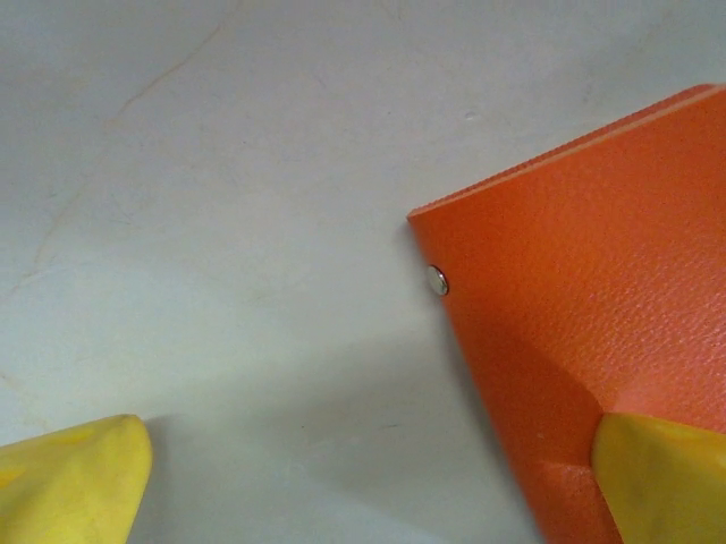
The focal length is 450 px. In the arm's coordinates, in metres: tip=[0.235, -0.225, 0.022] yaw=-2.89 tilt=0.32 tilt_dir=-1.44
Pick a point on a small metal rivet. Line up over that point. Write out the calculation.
Small metal rivet: at (437, 280)
Spot straight below the gripper: (369, 420)
Gap right in the picture: about 0.013 m
Gap up in the picture: about 0.034 m
Picture right, in the arm's axes = (cos(yaw), sin(yaw)) = (cos(-2.89), sin(-2.89)) = (-0.969, -0.249)
Picture up, in the arm's axes = (-sin(yaw), cos(yaw)) = (0.249, -0.969)
Move = gap right * picture right + gap up * picture up = 0.013 * (-0.969, -0.249) + 0.034 * (0.249, -0.969) = (-0.004, -0.036) m
Goal = tip + move = (0.235, -0.225) + (-0.004, -0.036) = (0.231, -0.261) m
Length of the move = sqrt((-0.004)^2 + (-0.036)^2) = 0.036 m
Lined up before the move (within 0.02 m)? 0.036 >= 0.02, so no
